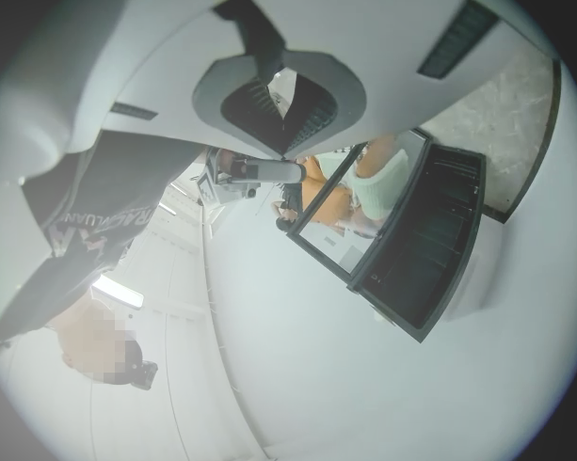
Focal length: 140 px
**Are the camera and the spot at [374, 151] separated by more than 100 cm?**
nope

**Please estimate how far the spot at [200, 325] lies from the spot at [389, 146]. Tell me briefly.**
I get 289.3 cm.

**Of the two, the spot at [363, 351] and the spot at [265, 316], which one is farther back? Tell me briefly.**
It's the spot at [265, 316].

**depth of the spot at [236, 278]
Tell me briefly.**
Somewhere near 201.6 cm.

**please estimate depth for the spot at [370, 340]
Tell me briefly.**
76.4 cm or so.

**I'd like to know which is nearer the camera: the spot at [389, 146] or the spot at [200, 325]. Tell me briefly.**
The spot at [389, 146], I think.

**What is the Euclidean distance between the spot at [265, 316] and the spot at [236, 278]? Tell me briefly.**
About 84.9 cm, straight-line.

